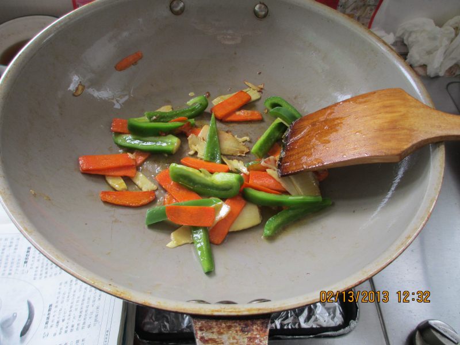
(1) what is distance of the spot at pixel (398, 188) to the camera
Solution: 322 mm
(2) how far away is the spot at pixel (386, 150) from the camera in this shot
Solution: 302 mm
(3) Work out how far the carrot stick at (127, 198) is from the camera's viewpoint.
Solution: 351 mm
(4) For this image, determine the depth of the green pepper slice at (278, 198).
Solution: 346 mm
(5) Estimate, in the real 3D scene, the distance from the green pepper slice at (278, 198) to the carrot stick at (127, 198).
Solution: 121 mm
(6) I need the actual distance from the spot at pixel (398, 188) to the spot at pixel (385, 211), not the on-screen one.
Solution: 20 mm
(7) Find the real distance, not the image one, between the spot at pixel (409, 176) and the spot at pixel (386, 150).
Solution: 34 mm
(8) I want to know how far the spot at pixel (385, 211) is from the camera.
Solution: 319 mm
